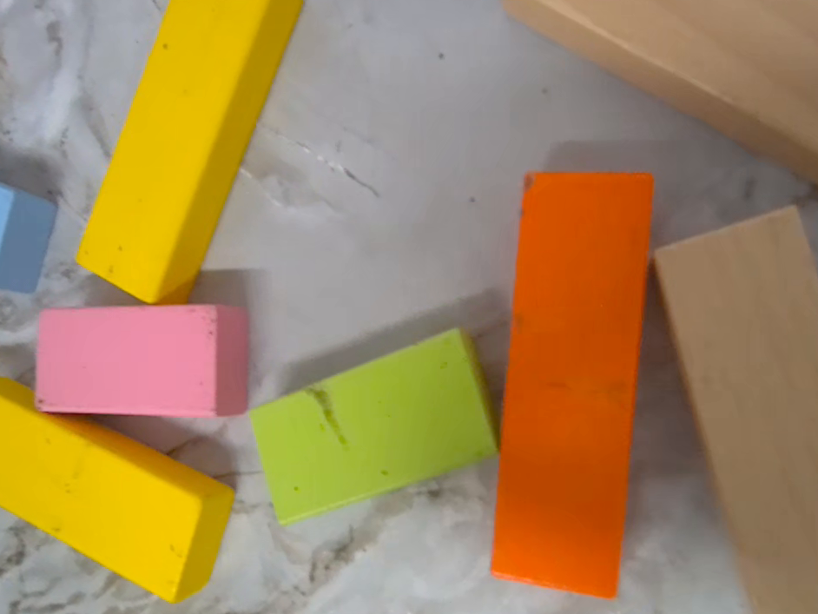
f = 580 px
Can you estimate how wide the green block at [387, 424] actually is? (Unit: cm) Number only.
2.9
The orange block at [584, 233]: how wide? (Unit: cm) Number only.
2.8
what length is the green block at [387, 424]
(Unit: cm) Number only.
6.0
